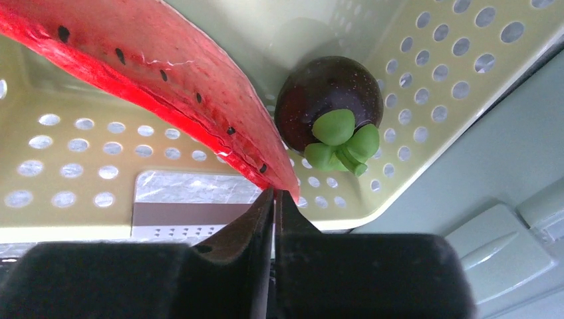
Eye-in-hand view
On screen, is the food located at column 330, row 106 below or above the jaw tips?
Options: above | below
above
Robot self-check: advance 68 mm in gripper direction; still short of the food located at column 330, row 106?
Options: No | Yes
No
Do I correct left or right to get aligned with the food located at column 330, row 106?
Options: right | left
right
